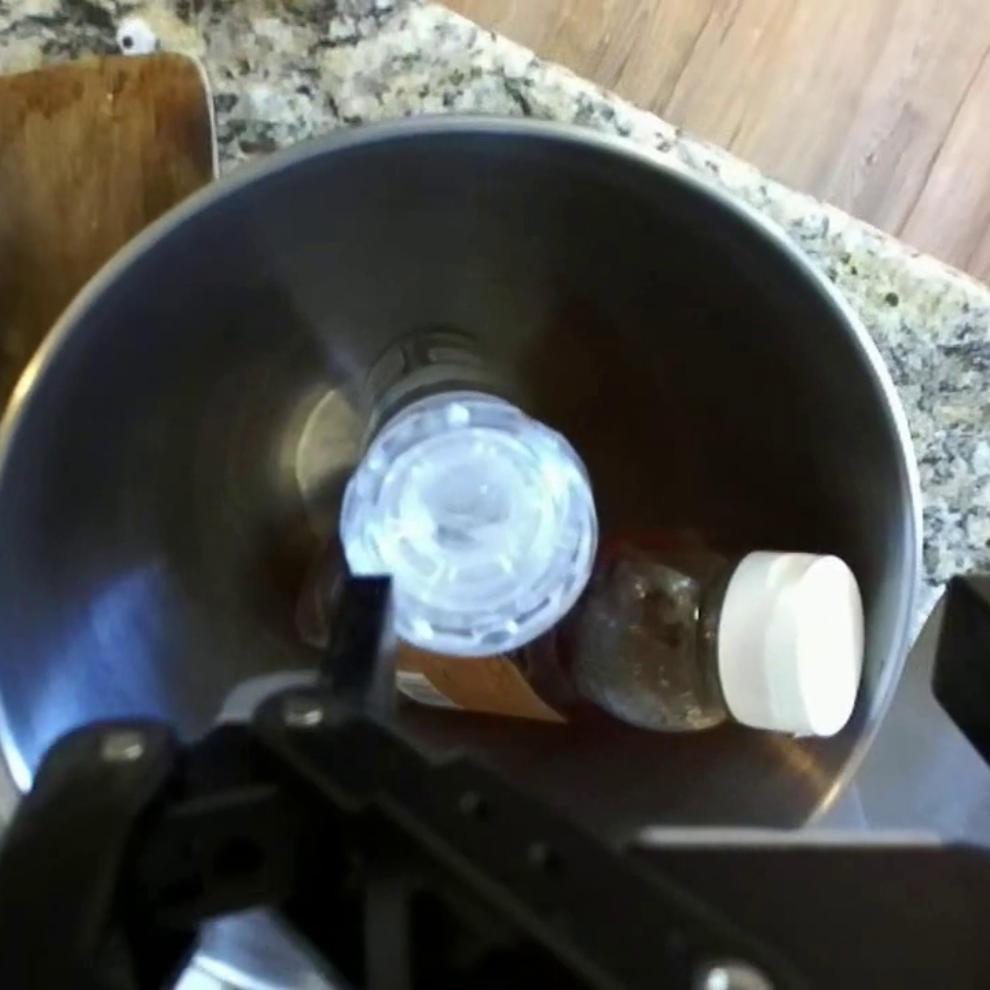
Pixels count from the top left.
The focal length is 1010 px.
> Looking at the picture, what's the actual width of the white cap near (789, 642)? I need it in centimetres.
3.4 centimetres
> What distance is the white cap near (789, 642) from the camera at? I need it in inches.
8.3 inches
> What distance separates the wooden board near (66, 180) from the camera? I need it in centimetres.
27.5 centimetres
